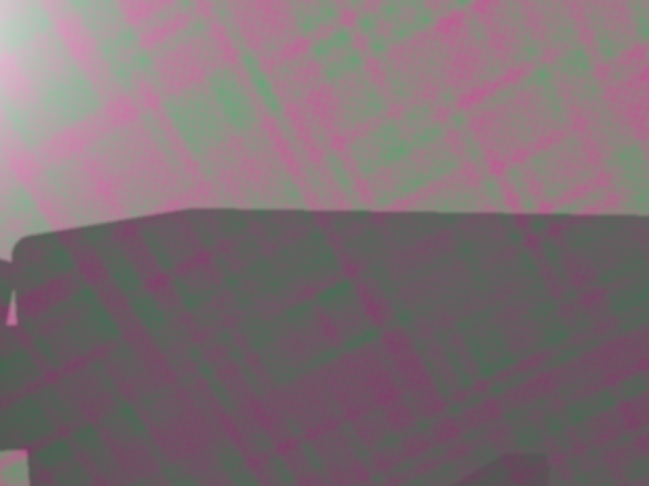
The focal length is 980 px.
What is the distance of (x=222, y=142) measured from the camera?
0.132 metres

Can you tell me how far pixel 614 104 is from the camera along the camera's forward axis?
13.5 cm

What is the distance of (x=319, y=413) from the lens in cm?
14.6

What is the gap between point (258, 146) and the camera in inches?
5.24

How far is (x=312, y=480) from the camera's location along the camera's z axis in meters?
0.150

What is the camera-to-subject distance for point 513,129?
0.444ft

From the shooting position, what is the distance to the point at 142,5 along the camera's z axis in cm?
12.6

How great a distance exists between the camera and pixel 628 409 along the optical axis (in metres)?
0.150

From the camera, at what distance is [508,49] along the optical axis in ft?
0.433
